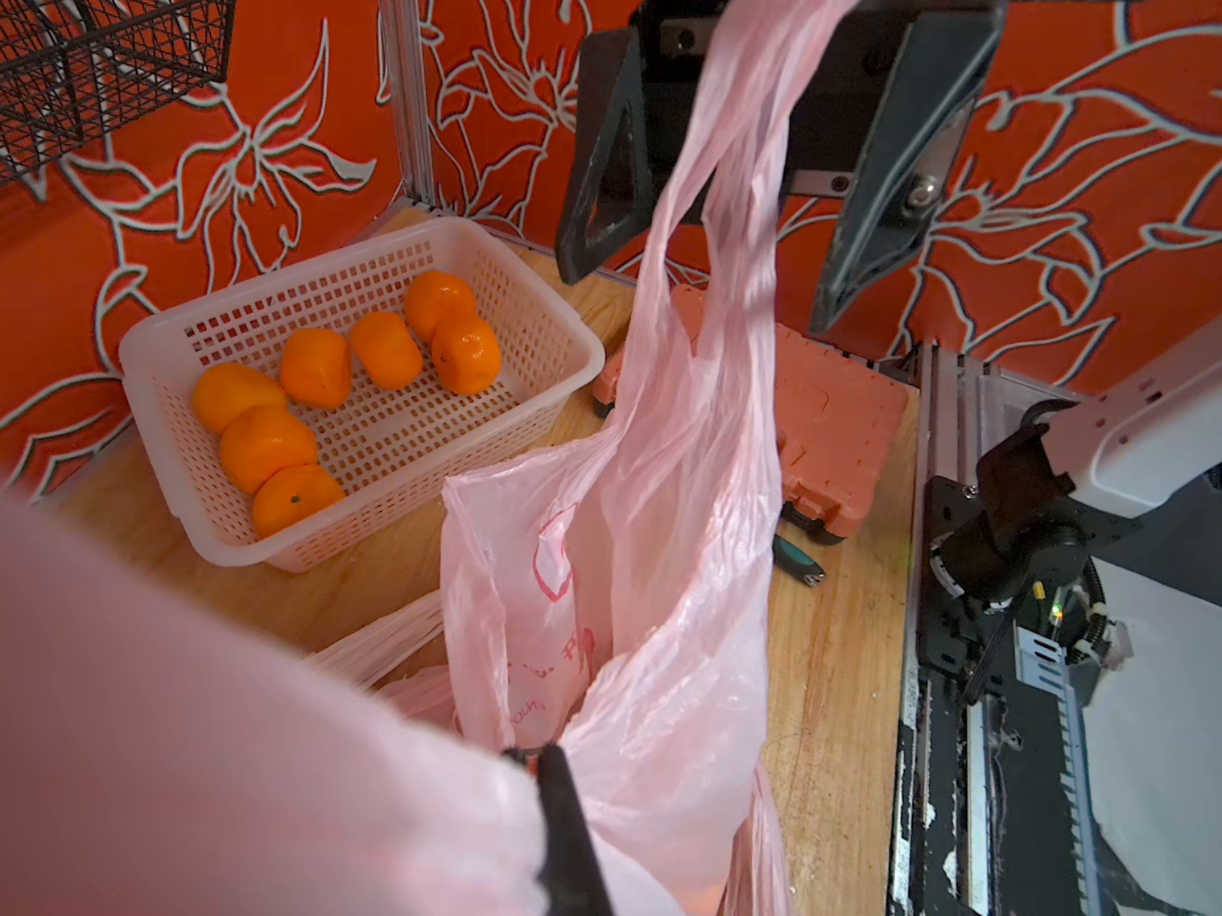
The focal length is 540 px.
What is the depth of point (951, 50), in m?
0.158
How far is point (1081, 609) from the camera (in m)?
0.475
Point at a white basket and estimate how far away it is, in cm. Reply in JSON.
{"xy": [397, 440], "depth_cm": 53.4}
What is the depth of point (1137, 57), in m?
0.454
